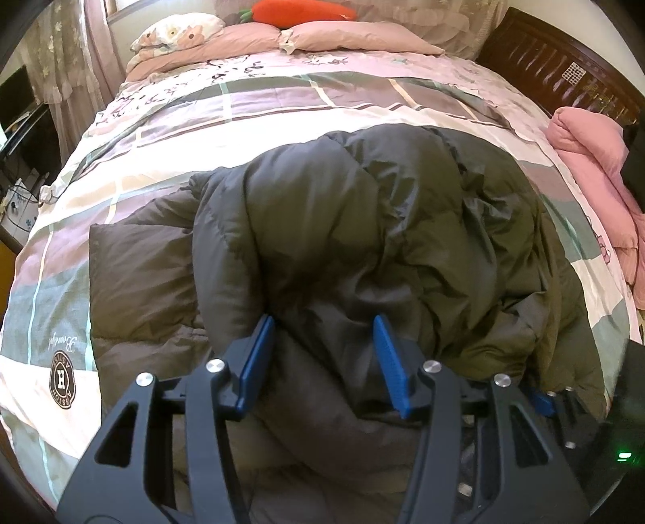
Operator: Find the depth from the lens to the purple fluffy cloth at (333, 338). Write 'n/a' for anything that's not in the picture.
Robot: n/a
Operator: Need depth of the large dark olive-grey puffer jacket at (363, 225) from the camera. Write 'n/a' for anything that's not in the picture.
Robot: about 119 mm
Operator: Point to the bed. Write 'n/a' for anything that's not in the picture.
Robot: (281, 96)
